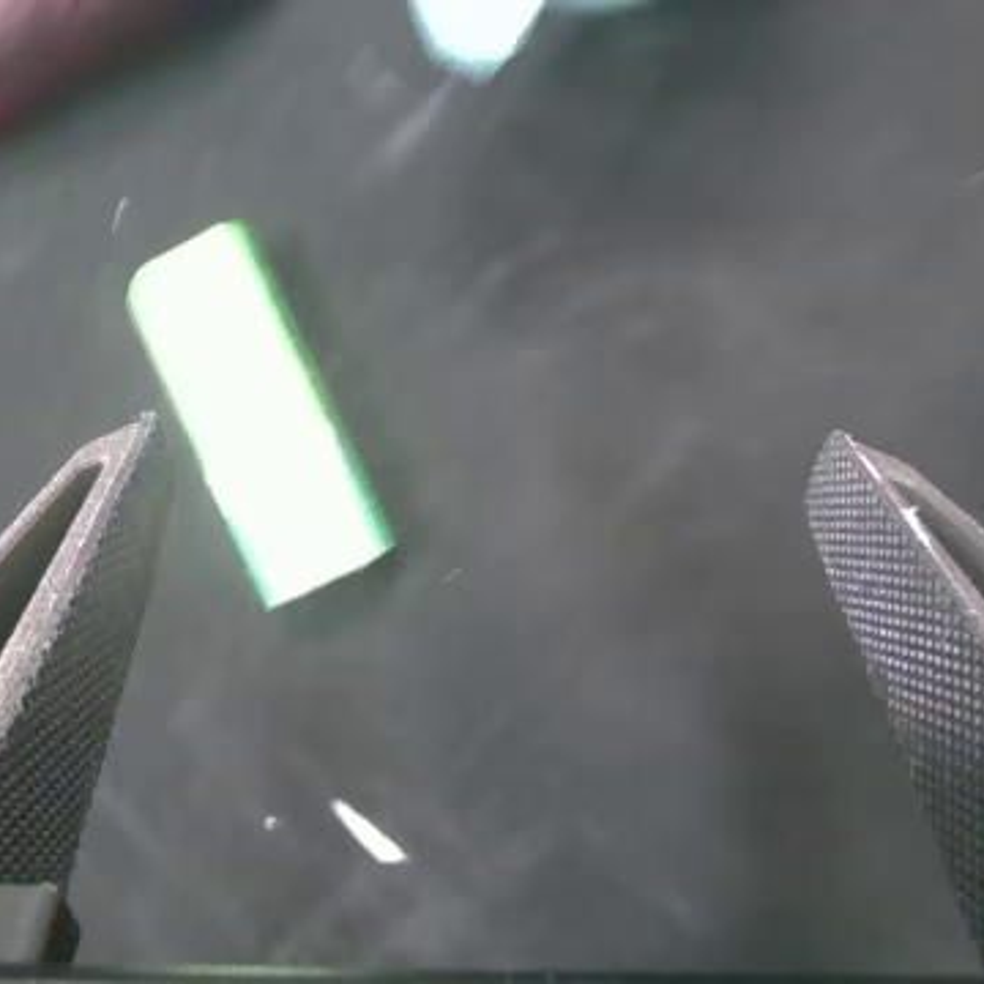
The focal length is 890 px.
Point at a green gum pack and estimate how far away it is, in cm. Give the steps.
Pixel: (261, 414)
Opposite edges: (175, 248), (333, 581)
Size in the image = √((333 − 175)² + (581 − 248)²) = 369 px
Actual size ≈ 8.2 cm
Depth = focal length × actual size ÷ size in the image = 890 × 8.2 ÷ 369 = 19.8 cm
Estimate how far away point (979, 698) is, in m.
0.09
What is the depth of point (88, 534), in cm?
10.4
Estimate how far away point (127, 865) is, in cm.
21.6
